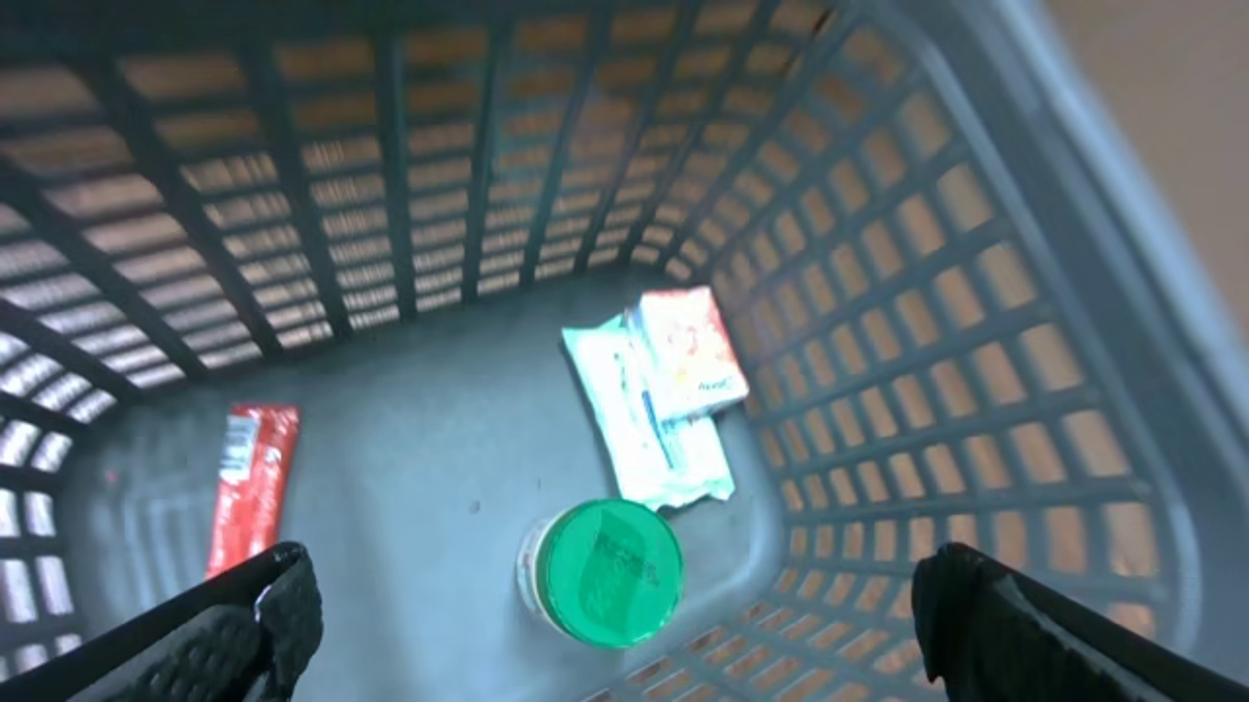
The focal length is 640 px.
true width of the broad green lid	6 cm
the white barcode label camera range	33 cm
